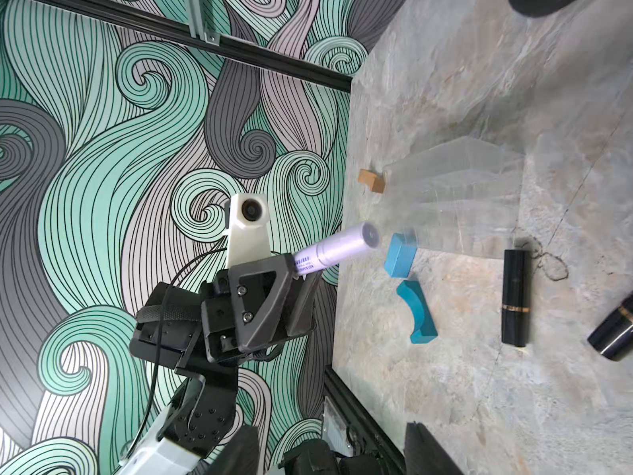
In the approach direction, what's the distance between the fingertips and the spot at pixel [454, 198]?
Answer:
24.1cm
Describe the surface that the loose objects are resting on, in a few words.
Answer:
Mottled grey, stone-look surface
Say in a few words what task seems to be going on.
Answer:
Robot arm moving a purple tube
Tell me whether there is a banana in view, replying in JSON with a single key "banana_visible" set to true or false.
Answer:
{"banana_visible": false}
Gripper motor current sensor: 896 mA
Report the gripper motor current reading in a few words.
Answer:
896 mA
